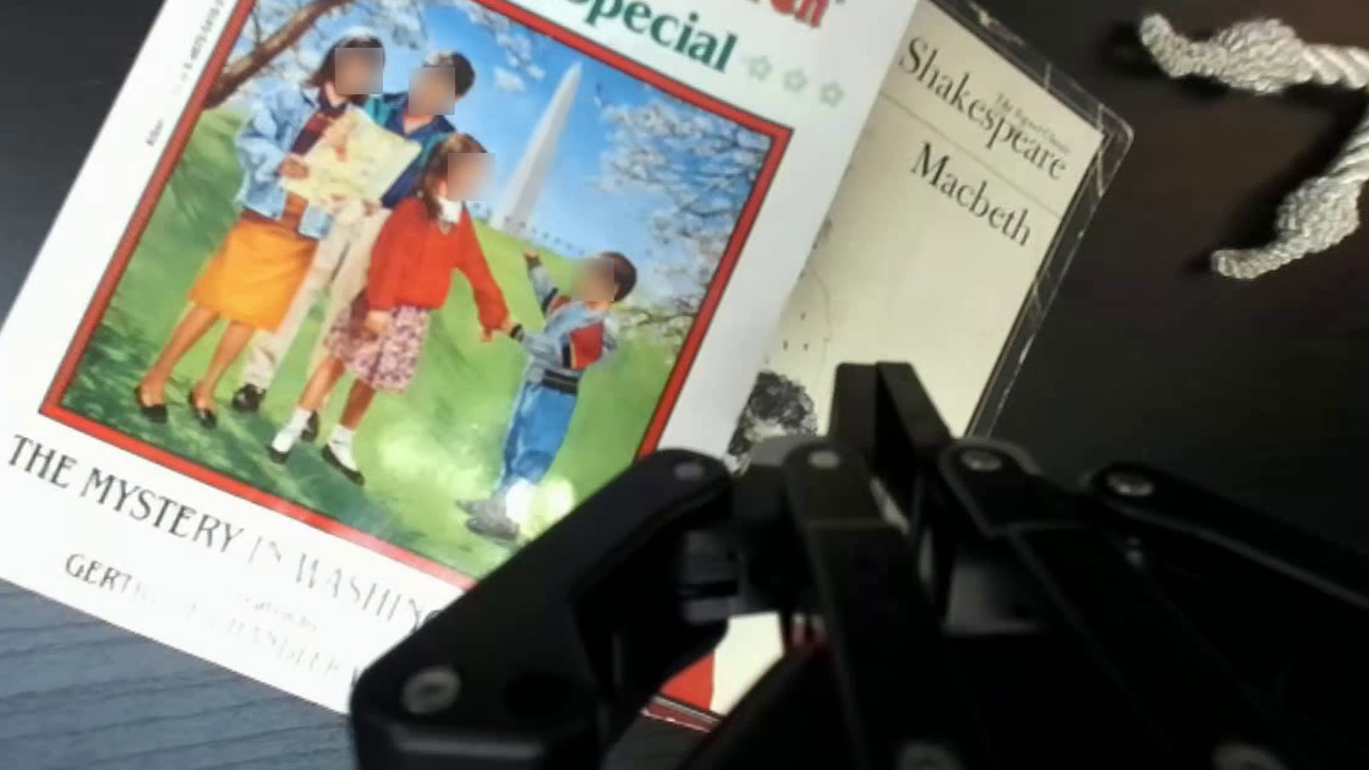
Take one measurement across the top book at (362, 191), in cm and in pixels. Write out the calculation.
Real size ≈ 13.8 cm
Opposite edges: (124, 86), (759, 366)
Size in the image = √((759 − 124)² + (366 − 86)²) = 694 px
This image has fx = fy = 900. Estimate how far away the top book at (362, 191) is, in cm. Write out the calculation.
Distance from the camera = focal length × real size ÷ size in the image = 900 × 13.8 ÷ 694 = 17.9 cm
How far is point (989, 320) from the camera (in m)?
0.225
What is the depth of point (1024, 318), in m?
0.228
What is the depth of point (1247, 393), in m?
0.304
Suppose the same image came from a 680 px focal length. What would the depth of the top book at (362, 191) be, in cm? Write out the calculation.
Distance from the camera = focal length × real size ÷ size in the image = 680 × 13.8 ÷ 694 = 13.5 cm
